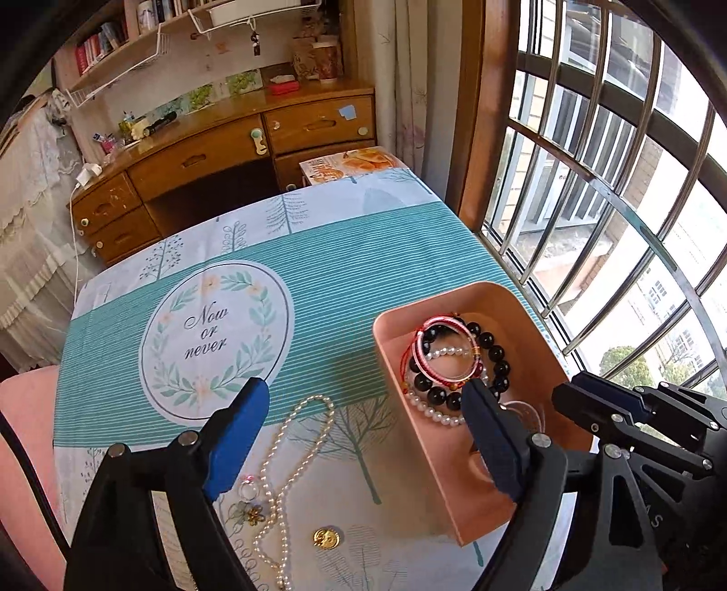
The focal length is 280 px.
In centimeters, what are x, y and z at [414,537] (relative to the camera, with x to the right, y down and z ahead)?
(3.9, 17.0, 15.3)

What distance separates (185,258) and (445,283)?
34.9cm

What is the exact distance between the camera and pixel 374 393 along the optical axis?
0.735 ft

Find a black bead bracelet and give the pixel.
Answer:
(493, 350)

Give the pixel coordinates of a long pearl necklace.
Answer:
[291,437]

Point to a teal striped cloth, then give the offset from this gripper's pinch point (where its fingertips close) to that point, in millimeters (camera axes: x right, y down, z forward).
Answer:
(364, 255), offset (3, -95, 185)

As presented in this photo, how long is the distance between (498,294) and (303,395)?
190 millimetres

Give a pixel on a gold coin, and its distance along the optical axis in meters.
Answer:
(326, 538), 0.155 meters

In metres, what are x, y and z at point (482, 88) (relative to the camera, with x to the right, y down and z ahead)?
(0.284, -0.515, 0.457)

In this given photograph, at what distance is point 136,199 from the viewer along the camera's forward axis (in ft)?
2.217

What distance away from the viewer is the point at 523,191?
0.578 m

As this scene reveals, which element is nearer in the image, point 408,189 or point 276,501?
point 276,501

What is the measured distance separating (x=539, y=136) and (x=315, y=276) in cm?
58.3

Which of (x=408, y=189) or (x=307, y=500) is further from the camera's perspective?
(x=408, y=189)

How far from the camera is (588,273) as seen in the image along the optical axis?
4.315 feet

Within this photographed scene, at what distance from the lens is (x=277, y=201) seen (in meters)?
0.397

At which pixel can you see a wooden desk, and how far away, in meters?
(227, 150), 0.687 meters

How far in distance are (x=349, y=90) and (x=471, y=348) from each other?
80.1cm

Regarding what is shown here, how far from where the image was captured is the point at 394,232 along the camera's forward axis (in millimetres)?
336

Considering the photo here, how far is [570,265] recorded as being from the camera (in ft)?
3.709

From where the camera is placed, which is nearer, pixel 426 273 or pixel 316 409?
pixel 316 409

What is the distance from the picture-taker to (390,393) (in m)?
0.223

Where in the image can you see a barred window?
(614,205)
